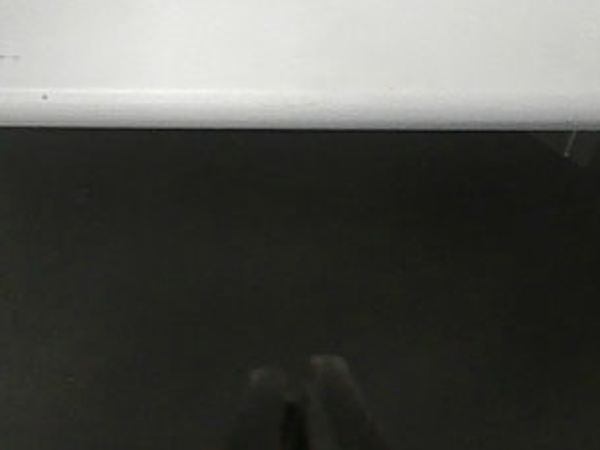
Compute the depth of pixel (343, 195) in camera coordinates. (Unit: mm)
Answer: 1140 mm
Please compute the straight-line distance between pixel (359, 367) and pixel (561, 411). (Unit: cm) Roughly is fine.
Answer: 22 cm
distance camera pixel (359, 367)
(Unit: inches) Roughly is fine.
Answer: 43 in
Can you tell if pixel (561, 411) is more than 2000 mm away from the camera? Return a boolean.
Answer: false
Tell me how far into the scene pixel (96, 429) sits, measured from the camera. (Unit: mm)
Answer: 1071 mm
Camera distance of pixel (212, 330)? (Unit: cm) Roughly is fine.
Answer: 110 cm
